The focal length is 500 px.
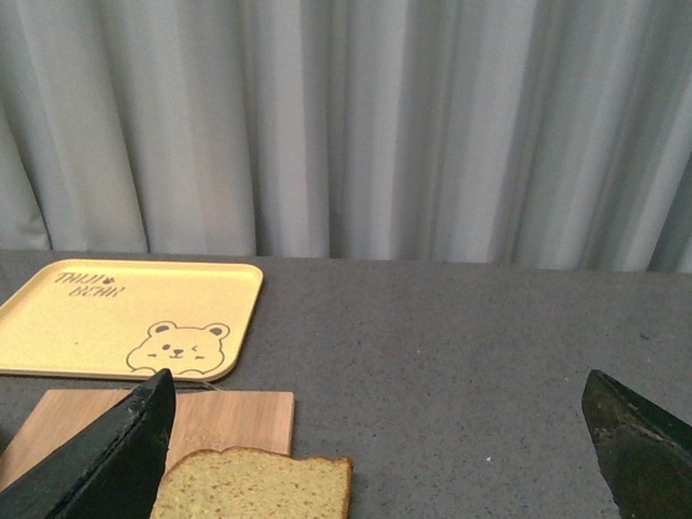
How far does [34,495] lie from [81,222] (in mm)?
717

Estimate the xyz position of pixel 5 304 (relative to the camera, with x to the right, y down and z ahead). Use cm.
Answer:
(-41.9, 5.5, 58.8)

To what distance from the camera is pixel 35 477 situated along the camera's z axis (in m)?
0.067

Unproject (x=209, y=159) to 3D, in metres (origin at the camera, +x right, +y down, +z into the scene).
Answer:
(-0.181, -0.132, 0.653)

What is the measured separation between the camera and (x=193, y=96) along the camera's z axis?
60.4 centimetres

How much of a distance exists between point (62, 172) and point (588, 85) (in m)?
0.682

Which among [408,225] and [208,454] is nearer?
[208,454]

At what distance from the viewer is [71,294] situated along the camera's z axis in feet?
2.060

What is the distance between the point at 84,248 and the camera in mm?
727

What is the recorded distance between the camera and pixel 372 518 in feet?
1.211

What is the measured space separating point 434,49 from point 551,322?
0.366m

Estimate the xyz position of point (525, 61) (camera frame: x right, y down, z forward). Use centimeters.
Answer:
(21.3, -23.5, 59.9)

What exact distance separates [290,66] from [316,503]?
1.602 feet

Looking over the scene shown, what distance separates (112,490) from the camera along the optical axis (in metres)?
0.074

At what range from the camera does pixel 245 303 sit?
0.615 m

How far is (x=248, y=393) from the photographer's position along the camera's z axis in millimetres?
460

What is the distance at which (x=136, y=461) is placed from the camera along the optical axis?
0.081m

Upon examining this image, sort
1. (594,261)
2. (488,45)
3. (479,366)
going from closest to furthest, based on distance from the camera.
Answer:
(479,366) → (488,45) → (594,261)

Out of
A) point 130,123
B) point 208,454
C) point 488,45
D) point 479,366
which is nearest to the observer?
point 208,454

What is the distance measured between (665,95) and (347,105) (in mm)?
398

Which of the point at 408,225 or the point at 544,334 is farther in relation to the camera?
the point at 408,225

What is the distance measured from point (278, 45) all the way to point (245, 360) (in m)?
0.375

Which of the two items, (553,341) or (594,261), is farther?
(594,261)
